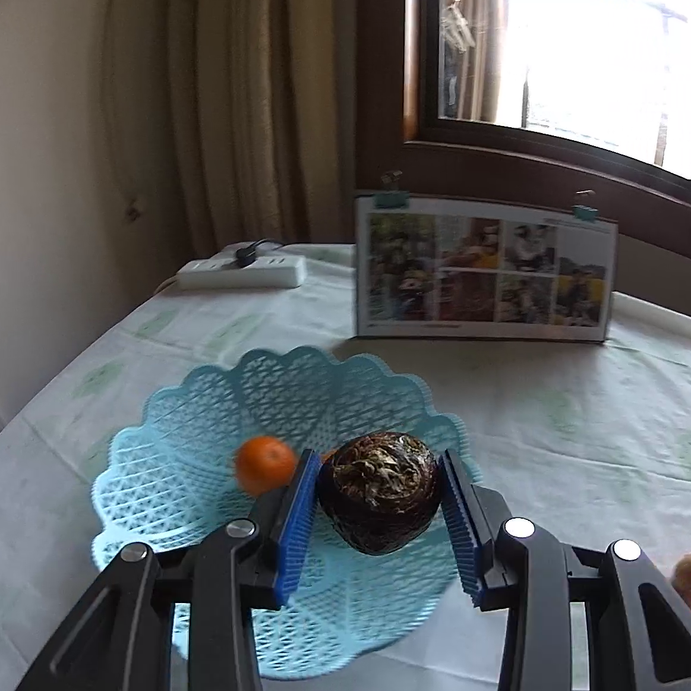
Which way should the light blue lattice basket located at (167,487) be pushed to move it toward the nearest side edge of the photo, left or right?
Left
If the image were rotated 180 degrees, which side of the white power strip would the wrinkled dark-brown round fruit located at (375,484) be on, right or left?
Left
Suppose a laser rangefinder on the camera measures both. Which reflection returns sooner, the white power strip or the wrinkled dark-brown round fruit located at (375,484)?
The wrinkled dark-brown round fruit
Suppose the white power strip gets towed away from the wrinkled dark-brown round fruit located at (375,484). Which side of the white power strip is at the back, right or left?
Right
